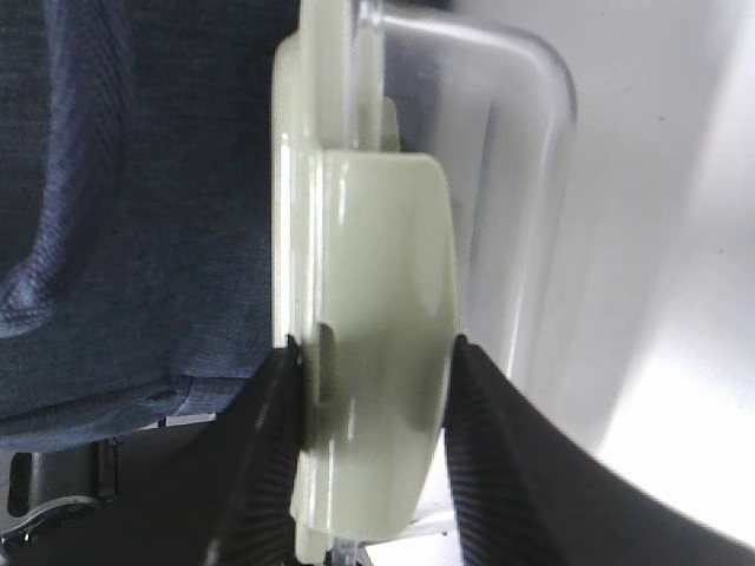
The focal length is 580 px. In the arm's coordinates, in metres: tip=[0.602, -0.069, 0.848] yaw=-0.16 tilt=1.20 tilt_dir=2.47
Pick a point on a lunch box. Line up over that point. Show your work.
Lunch box: at (378, 295)
Spot straight below the gripper: (608, 363)
Gap right in the picture ≈ 0.018 m (measured parallel to the ground, though from here the point appears left of the landing spot)
Gap up in the picture ≈ 0.019 m
Picture right, in the arm's axes = (cos(yaw), sin(yaw)) = (cos(-0.16), sin(-0.16)) = (0.987, -0.159)
Picture up, in the arm's axes = (-sin(yaw), cos(yaw)) = (0.159, 0.987)
Move = gap right * picture right + gap up * picture up = 0.018 * (0.987, -0.159) + 0.019 * (0.159, 0.987) = (0.021, 0.016) m
Target = tip + move = (0.602, -0.069) + (0.021, 0.016) = (0.623, -0.053) m
Distance to move = sqrt(0.021^2 + 0.016^2) = 0.026 m
Lined up before moving (within 0.02 m)? 0.026 >= 0.02, so no
